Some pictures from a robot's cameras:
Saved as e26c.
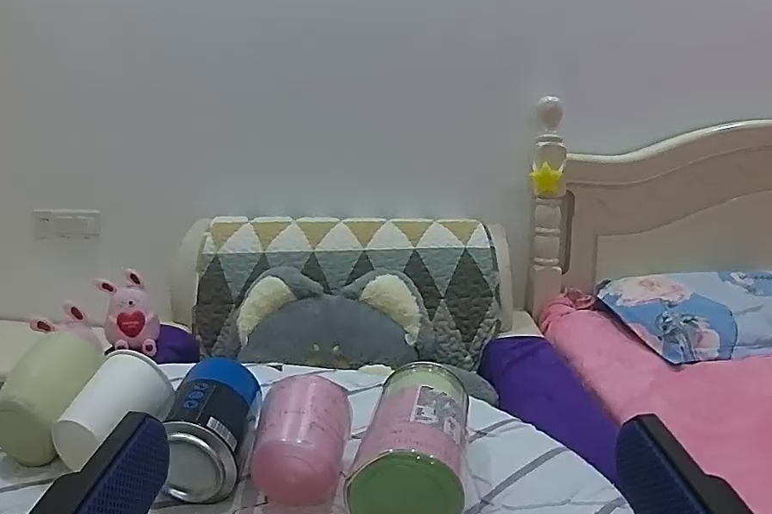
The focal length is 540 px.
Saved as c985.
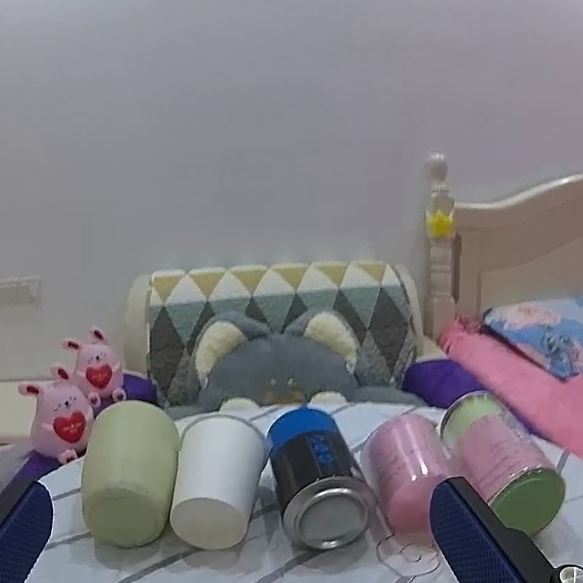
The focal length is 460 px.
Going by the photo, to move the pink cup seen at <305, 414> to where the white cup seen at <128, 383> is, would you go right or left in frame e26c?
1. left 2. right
1. left

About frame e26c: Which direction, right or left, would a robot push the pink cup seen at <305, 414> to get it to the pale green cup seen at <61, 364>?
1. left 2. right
1. left

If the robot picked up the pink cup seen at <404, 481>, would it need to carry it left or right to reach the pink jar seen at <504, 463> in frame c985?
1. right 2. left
1. right

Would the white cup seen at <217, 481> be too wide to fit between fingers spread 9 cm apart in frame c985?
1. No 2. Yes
1. No

